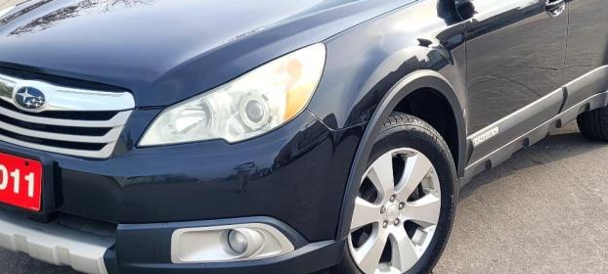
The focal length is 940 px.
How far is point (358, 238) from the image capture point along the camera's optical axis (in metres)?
3.48

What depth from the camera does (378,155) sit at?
11.0 feet

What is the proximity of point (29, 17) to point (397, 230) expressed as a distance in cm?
167

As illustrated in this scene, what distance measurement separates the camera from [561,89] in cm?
479

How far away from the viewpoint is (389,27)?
3473mm

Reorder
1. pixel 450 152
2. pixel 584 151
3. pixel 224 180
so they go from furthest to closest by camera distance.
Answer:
pixel 584 151 > pixel 450 152 > pixel 224 180

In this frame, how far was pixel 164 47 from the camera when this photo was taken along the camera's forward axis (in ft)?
10.4

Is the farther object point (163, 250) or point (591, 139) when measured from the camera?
point (591, 139)

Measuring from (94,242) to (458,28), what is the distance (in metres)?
1.69

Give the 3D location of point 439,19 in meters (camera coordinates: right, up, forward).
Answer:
(0.54, 0.47, 3.73)

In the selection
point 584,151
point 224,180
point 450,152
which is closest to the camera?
point 224,180

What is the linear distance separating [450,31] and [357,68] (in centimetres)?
66

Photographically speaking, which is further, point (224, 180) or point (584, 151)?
point (584, 151)

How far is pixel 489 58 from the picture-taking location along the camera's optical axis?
404 centimetres

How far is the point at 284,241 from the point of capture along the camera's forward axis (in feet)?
10.2

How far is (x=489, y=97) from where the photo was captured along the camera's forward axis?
13.4ft

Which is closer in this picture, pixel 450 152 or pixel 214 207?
pixel 214 207

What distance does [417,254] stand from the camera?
365 cm

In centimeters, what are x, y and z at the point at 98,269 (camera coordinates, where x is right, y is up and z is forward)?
(-65, -42, 306)

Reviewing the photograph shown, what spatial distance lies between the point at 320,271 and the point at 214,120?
0.74 meters

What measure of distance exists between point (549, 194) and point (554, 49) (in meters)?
0.76

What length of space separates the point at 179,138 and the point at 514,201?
7.51ft

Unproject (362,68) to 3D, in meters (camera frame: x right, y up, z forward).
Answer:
(0.21, 0.24, 3.29)
